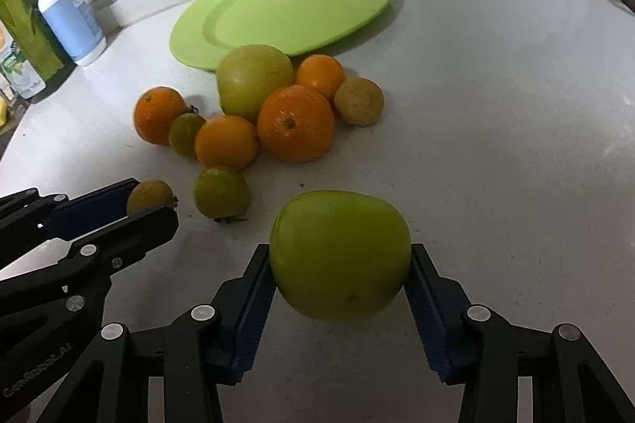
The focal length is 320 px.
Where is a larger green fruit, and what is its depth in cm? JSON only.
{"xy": [339, 249], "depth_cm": 9.0}
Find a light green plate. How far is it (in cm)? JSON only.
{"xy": [298, 4], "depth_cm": 28.0}
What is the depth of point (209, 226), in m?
0.165
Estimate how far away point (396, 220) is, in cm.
9.9
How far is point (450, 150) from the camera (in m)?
0.170
